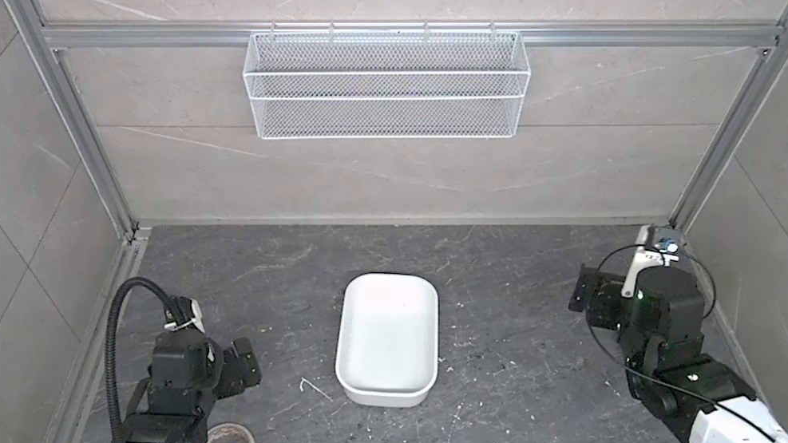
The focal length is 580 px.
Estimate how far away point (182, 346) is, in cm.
63.5
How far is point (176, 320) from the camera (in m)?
0.726
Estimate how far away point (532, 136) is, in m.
1.100
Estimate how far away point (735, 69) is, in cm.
100.7
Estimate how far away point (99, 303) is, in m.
1.160
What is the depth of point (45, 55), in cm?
93.5
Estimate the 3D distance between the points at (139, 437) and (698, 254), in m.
1.149
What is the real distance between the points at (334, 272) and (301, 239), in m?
0.119
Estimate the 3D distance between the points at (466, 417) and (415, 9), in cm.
65.7
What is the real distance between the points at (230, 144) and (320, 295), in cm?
33.5
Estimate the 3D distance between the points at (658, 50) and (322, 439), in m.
0.850
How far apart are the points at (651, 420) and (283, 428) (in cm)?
60.2
